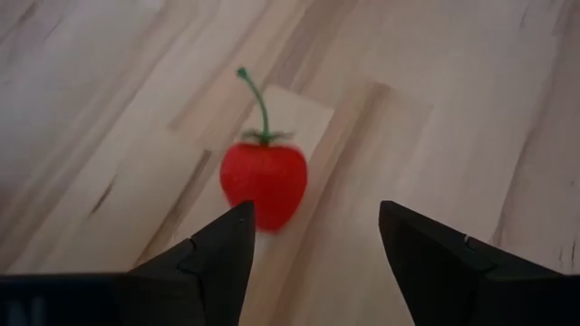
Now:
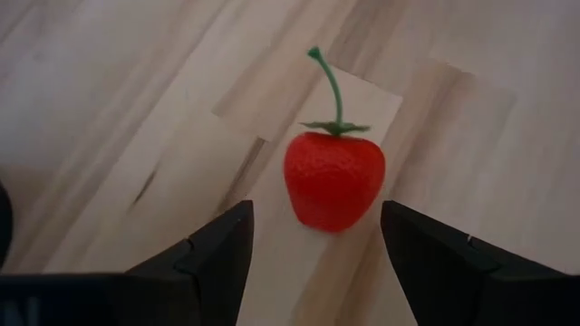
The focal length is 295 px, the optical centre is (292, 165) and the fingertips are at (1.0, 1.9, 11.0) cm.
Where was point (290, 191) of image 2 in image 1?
[227, 196]
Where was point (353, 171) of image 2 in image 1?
[280, 175]
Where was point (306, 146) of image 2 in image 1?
[239, 155]
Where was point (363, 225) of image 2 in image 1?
[299, 223]
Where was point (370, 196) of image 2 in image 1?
[294, 195]
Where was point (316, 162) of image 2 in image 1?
[248, 169]
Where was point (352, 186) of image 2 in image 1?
[280, 189]
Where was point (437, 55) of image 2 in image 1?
[365, 72]
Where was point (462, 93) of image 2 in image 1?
[387, 105]
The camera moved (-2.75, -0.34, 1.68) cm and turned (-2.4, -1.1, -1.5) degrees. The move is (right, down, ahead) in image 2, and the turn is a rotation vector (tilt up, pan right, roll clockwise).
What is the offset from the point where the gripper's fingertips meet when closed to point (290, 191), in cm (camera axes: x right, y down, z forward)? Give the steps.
Same point in image 1: (227, 196)
Lens distortion: small
Without the rotation = (227, 196) rotated by (2.4, 1.1, 1.5) degrees = (233, 182)
Shift in x = 233 - 290 = -57 px
Pixels from centre = 233 - 292 = -59 px
Depth = (focal length * move right - pixels from centre * move ahead) / shift = (295 * (-2.75) - (-59) * 1.68) / (-57) = (-811.25 - (-99.12)) / (-57) = -712.13 / (-57) = 12.5 cm
Right of the camera = (x - centre x) * depth / focal length = (290 - 292) * 12.5 / 295 = -0.1 cm
Down from the camera = (y - centre y) * depth / focal length = (191 - 165) * 12.5 / 295 = 1.1 cm
From the fingertips = (right, down, depth) - fingertips = (-0.1, 1.1, 12.5) - (1.0, 1.9, 11.0) = (-1.1, -0.8, 1.5) cm
Between the fingers? no
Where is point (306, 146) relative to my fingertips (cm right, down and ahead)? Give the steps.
Same point in image 1: (239, 155)
Lens distortion: small
Without the rotation = (239, 155) rotated by (2.4, 1.1, 1.5) degrees = (245, 141)
Shift in x = 245 - 306 = -61 px
Pixels from centre = 245 - 292 = -47 px
Depth = (focal length * move right - pixels from centre * move ahead) / shift = (295 * (-2.75) - (-47) * 1.68) / (-61) = (-811.25 - (-78.96)) / (-61) = -732.29 / (-61) = 12.0 cm
Right of the camera = (x - centre x) * depth / focal length = (306 - 292) * 12.0 / 295 = 0.6 cm
Down from the camera = (y - centre y) * depth / focal length = (146 - 165) * 12.0 / 295 = -0.8 cm
From the fingertips = (right, down, depth) - fingertips = (0.6, -0.8, 12.0) - (1.0, 1.9, 11.0) = (-0.4, -2.7, 1.0) cm
Between the fingers? no
